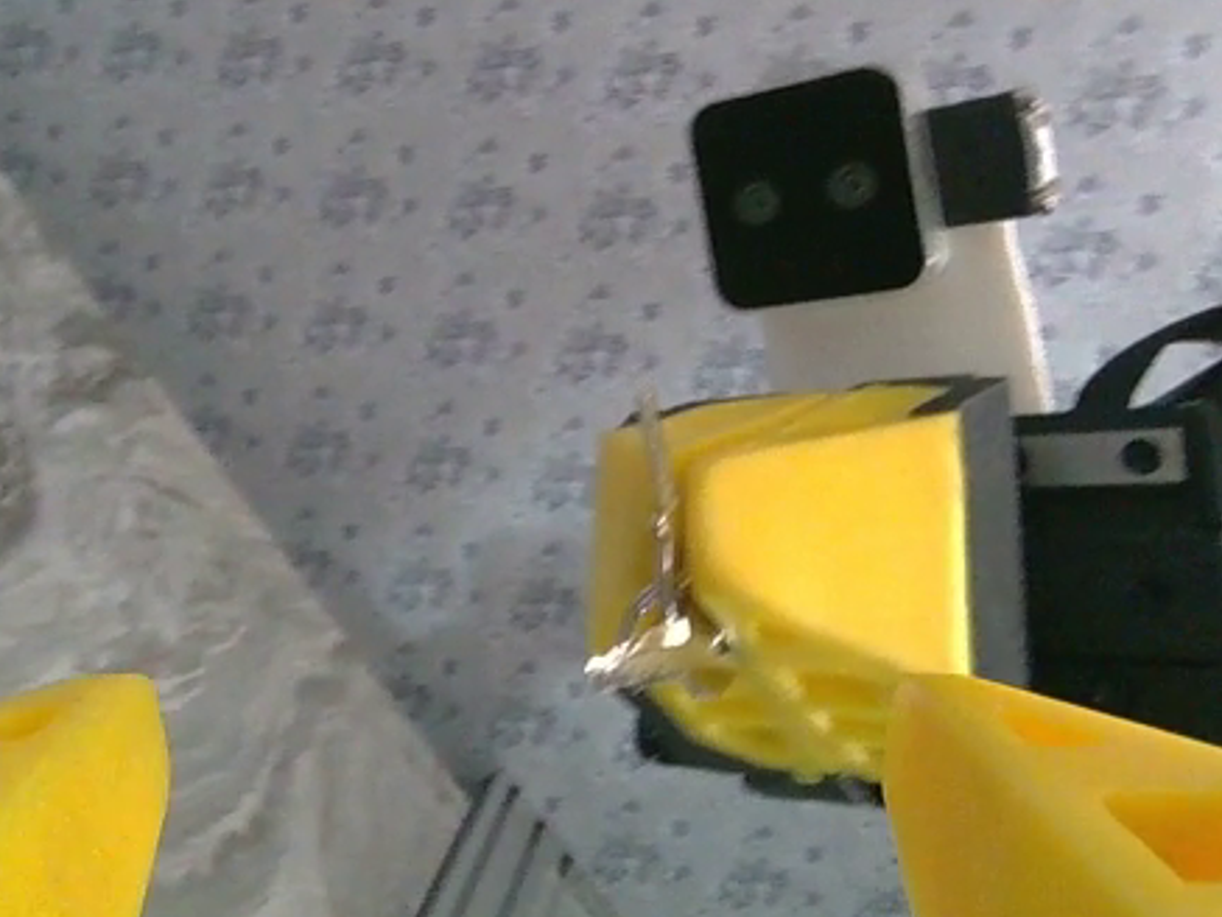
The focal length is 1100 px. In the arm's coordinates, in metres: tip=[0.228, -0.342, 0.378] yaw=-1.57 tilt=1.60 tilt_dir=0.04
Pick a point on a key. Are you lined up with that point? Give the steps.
Key: pixel (666, 636)
Going straight down, the gripper lands: below the image
Gap right in the image ≈ 0.020 m
Gap up in the image ≈ 0.030 m
Image right, in the arm's axes = (cos(yaw), sin(yaw)) = (cos(-1.57), sin(-1.57)) = (0.001, -1.000)
Image up, in the arm's axes = (-sin(yaw), cos(yaw)) = (1.000, 0.001)
Move = gap right × image right + gap up × image up = 0.020 × (0.001, -1.000) + 0.030 × (1.000, 0.001) = (0.030, -0.020) m
Goal = tip + move = (0.228, -0.342) + (0.030, -0.020) = (0.258, -0.362) m
Length of the move = √(0.030² + (-0.020)²) = 0.036 m
Lined up (within 0.02 m)? 0.036 ≥ 0.02, so no
